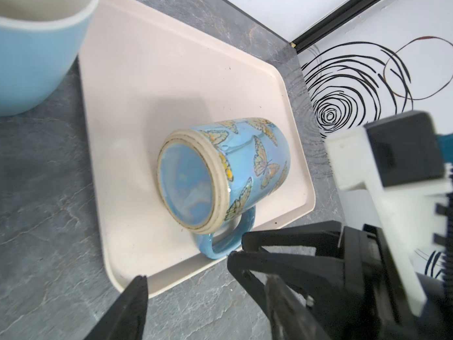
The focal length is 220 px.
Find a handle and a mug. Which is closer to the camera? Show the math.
Handle: pixel (217, 250), depth ≈ 22.0 cm
Mug: pixel (224, 163), depth ≈ 15.5 cm
Compare the depths: 15.5 < 22.0
Closer to the camera: mug
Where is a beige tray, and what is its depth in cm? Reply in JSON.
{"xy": [165, 79], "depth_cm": 25.1}
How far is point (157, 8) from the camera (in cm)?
27.6
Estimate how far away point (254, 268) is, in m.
0.156
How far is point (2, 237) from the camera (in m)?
0.134
